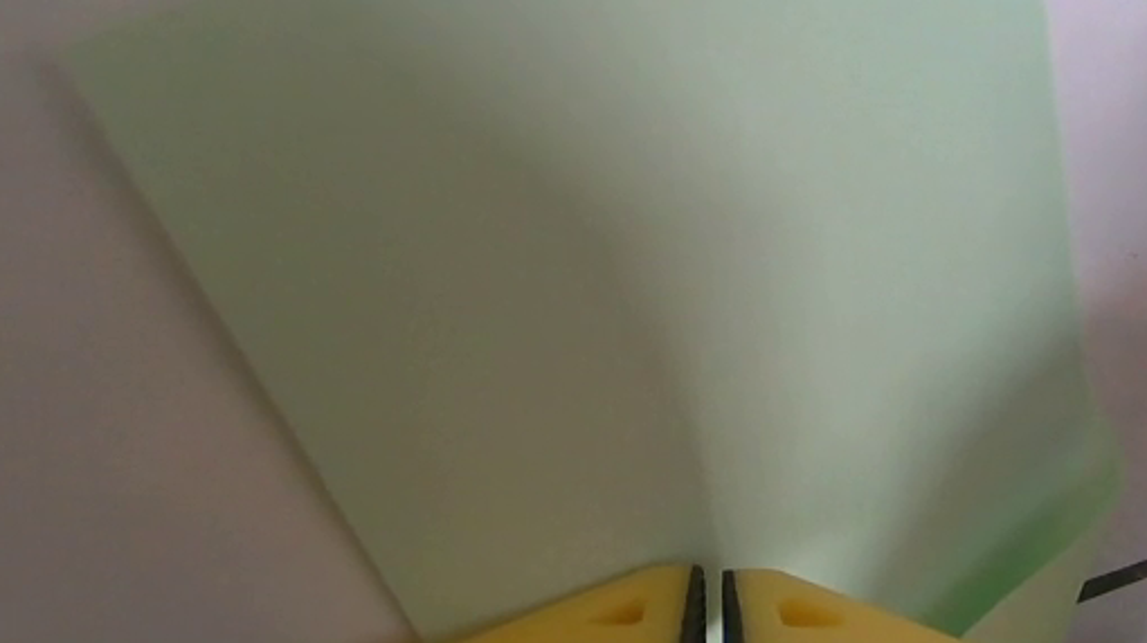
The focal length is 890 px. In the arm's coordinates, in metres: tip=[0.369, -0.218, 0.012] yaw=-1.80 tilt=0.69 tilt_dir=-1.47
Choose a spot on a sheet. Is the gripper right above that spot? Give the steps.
Sheet: at (639, 234)
Where the gripper would land: (701, 597)
Offset right in the image ≈ -0.007 m
Offset up in the image ≈ 0.040 m
Image right, in the arm's axes = (cos(yaw), sin(yaw)) = (cos(-1.80), sin(-1.80)) = (-0.227, -0.974)
Image up, in the arm's axes = (-sin(yaw), cos(yaw)) = (0.974, -0.227)
Move = offset right × image right + offset up × image up = -0.007 × (-0.227, -0.974) + 0.040 × (0.974, -0.227) = (0.041, -0.002) m
Target = tip + move = (0.369, -0.218) + (0.041, -0.002) = (0.410, -0.220) m
Length of the move = √(0.041² + (-0.002)²) = 0.041 m
Lined up (within 0.02 m)? 0.041 ≥ 0.02, so no
